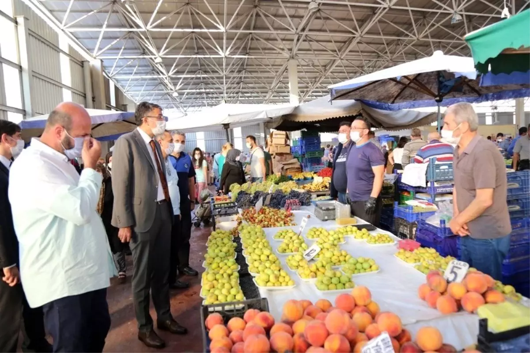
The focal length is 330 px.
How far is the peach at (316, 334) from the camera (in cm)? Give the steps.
Edges: (316, 319), (316, 346)
Real size ≈ 9.9 cm
Apparent size = 346 - 319 = 27 px
Depth = focal length · real size / apparent size = 330 · 9.9 / 27 = 121.0 cm
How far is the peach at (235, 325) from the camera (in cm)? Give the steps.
Edges: (227, 324), (245, 324)
Real size ≈ 7.9 cm
Apparent size = 245 - 227 = 18 px
Depth = focal length · real size / apparent size = 330 · 7.9 / 18 = 144.8 cm
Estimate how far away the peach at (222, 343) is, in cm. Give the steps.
Edges: (210, 344), (232, 344)
Real size ≈ 8.6 cm
Apparent size = 232 - 210 = 22 px
Depth = focal length · real size / apparent size = 330 · 8.6 / 22 = 129.0 cm
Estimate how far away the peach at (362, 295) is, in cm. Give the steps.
Edges: (351, 294), (371, 294)
Real size ≈ 9.5 cm
Apparent size = 371 - 351 = 20 px
Depth = focal length · real size / apparent size = 330 · 9.5 / 20 = 156.8 cm
